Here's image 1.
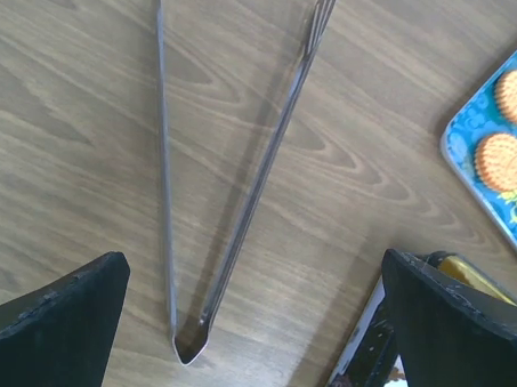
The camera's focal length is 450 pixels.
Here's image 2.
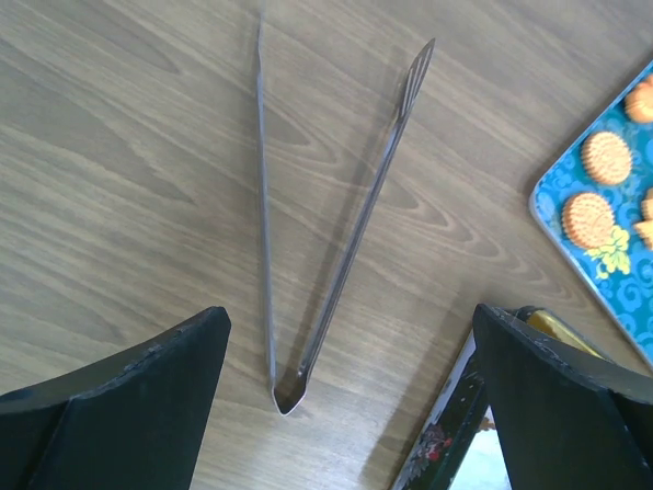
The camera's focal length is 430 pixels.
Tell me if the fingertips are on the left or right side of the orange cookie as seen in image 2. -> left
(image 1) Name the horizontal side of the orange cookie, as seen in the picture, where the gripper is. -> left
